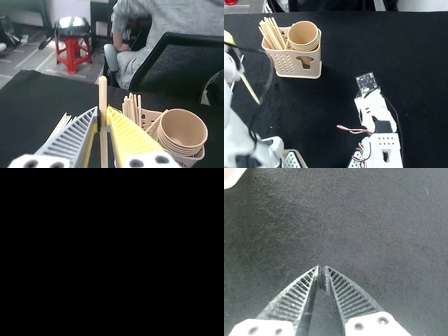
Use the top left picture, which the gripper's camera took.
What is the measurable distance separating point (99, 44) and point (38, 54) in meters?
0.802

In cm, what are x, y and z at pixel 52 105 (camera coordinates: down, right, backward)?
(7.7, -18.8, -53.3)

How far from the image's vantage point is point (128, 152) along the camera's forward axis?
0.084 m

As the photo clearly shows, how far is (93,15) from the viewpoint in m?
1.713

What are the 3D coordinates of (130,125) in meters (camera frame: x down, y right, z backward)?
(0.028, 0.015, -0.105)

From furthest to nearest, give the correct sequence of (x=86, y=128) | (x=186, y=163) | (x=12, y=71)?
(x=12, y=71)
(x=186, y=163)
(x=86, y=128)

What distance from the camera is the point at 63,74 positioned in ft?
5.619

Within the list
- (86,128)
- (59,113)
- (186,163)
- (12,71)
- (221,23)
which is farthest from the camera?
(12,71)

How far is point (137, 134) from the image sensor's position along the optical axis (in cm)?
9.6

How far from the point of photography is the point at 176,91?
707mm

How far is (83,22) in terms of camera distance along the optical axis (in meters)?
1.612

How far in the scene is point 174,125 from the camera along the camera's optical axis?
0.307 meters

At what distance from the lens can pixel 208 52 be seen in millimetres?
523

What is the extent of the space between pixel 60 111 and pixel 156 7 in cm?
63.8

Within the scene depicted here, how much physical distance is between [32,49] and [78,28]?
832 millimetres

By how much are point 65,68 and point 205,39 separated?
1530mm

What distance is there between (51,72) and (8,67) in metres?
0.494

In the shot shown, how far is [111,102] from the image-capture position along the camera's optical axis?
0.551m

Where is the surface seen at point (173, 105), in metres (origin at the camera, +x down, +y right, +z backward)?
(0.080, 0.229, -0.556)

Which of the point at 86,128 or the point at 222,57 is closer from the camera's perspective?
the point at 86,128

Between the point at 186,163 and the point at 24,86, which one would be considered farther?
the point at 24,86

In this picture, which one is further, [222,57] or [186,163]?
[222,57]

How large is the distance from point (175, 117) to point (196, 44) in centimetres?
29.5
